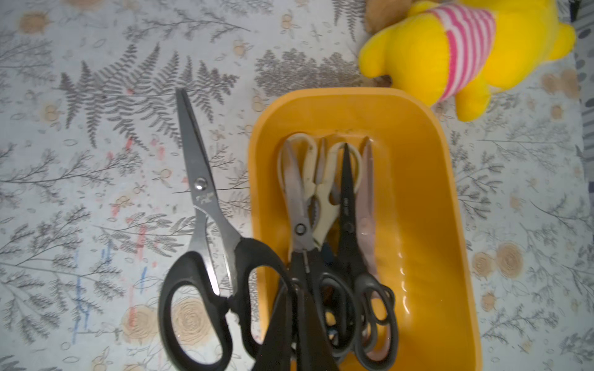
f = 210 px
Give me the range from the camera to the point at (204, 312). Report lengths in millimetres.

187

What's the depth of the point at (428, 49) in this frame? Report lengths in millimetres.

169

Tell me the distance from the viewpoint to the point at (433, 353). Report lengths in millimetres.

187

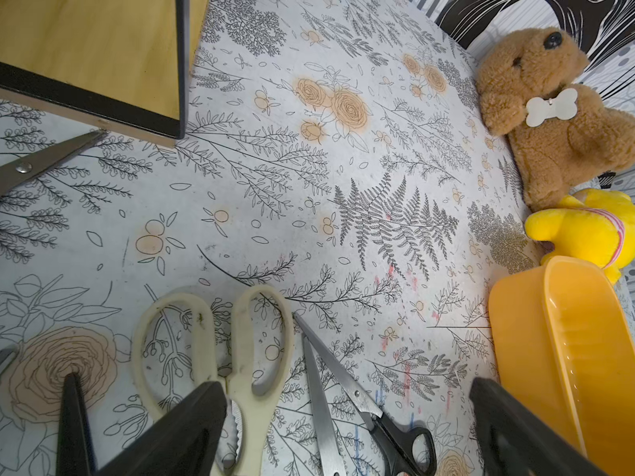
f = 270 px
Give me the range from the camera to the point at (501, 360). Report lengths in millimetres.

244

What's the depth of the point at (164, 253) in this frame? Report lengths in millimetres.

165

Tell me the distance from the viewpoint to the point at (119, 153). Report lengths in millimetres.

170

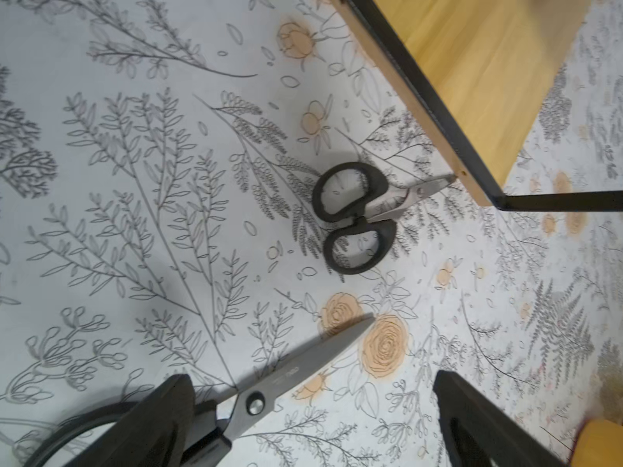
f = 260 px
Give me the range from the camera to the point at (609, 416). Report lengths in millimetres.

344

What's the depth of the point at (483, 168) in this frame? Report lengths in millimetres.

184

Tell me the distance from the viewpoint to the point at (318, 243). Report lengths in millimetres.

146

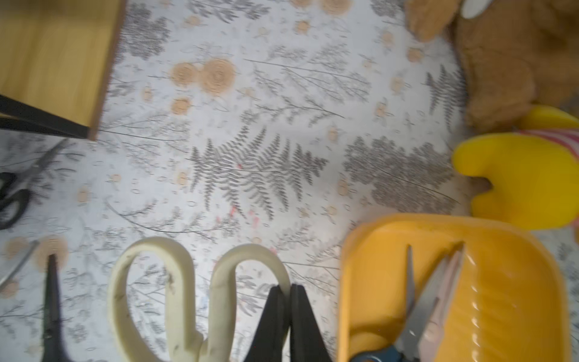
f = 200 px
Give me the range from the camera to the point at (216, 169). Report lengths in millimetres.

232

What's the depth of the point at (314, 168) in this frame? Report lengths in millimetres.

228

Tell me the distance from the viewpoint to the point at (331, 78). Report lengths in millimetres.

240

